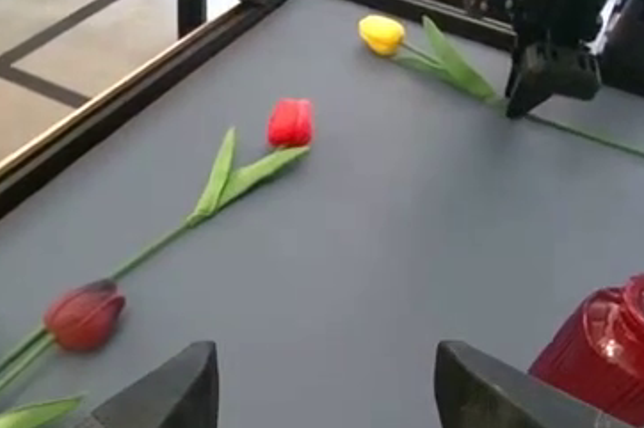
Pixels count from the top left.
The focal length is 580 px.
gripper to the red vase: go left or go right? The answer is right.
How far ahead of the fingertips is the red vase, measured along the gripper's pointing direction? Close to 10.8 centimetres.
